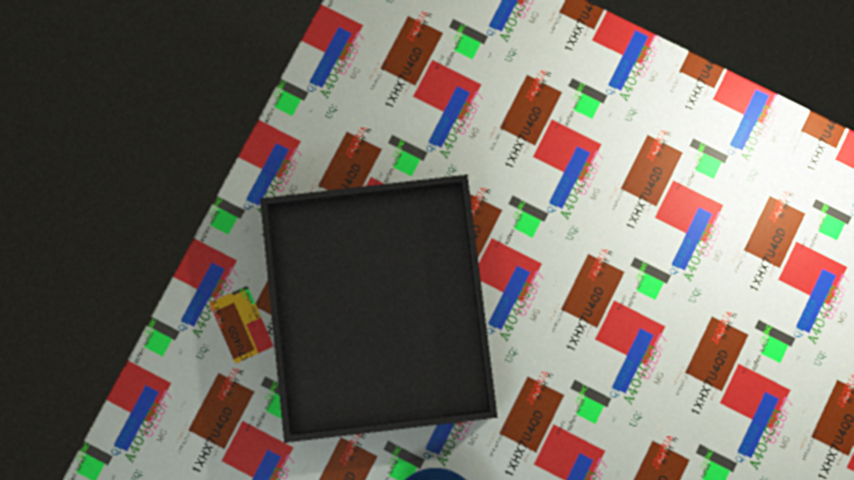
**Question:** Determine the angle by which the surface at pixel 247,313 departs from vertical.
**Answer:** 90 degrees

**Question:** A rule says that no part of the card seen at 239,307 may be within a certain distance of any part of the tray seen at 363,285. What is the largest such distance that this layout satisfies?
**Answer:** 0.3 inches

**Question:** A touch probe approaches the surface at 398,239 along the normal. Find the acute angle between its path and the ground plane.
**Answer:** 90 degrees

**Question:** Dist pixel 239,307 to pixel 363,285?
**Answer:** 6.4 inches

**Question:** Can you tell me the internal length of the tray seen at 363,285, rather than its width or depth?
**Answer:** 11.3 inches

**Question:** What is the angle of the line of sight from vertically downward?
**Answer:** 6 degrees

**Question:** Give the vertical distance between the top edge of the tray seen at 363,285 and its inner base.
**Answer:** 1.4 inches

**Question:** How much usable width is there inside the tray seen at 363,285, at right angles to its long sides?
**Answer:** 9.7 inches

